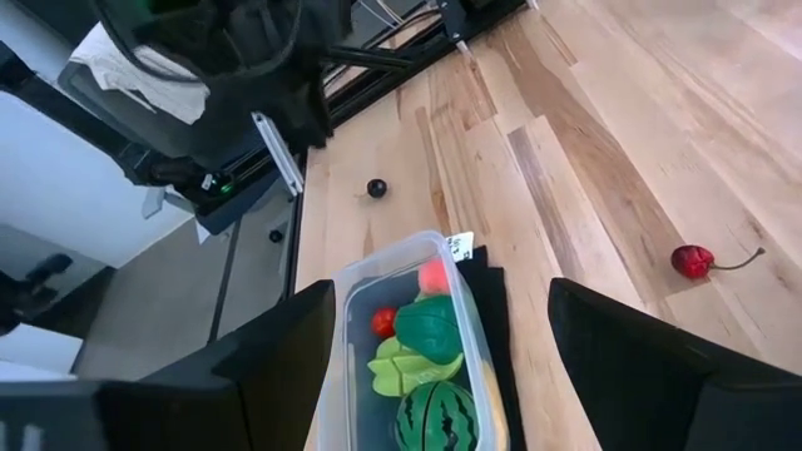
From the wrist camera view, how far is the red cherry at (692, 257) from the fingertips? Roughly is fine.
9 inches
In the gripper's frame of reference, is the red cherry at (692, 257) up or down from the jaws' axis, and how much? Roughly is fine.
2 inches down
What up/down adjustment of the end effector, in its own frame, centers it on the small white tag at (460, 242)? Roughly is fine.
4 inches down
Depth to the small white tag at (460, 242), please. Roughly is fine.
16 inches
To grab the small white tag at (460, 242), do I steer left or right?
right
